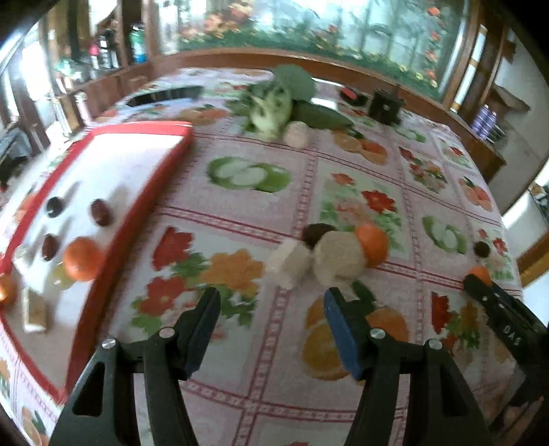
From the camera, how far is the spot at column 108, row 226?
15.5 centimetres
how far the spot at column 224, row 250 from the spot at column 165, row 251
4.9 centimetres
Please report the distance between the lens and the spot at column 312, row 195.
19.3 centimetres
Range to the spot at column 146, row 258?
14.6 centimetres
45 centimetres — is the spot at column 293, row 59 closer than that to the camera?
no
